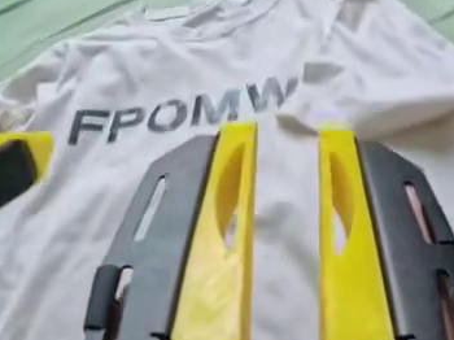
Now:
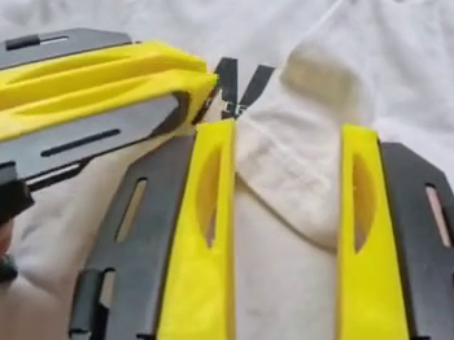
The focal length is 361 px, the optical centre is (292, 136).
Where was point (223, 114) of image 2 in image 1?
[277, 103]
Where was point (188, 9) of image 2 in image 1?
[234, 64]
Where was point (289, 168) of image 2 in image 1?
[323, 116]
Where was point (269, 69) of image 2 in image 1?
[295, 79]
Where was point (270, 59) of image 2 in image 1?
[294, 74]
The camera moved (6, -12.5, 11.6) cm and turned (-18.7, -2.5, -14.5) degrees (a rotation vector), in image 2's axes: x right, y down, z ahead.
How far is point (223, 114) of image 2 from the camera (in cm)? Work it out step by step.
Match in image 1: (277, 103)
Lens distortion: small
With the camera's turn undone = (277, 103) rotated by (18.7, 2.5, 14.5) degrees = (317, -24)
Parallax in y = -24 - 114 = -138 px
Pixels from centre = -24 - 136 = -160 px
Depth = (focal length * move down - pixels from centre * move ahead) / parallax = (361 * (-12.5) - (-160) * 11.6) / (-138) = (-4512.5 - (-1856)) / (-138) = -2656.5 / (-138) = 19.2 cm
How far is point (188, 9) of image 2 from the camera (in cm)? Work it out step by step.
Match in image 1: (234, 64)
Lens distortion: too large to triangulate
Depth by eye ~ 22.8 cm
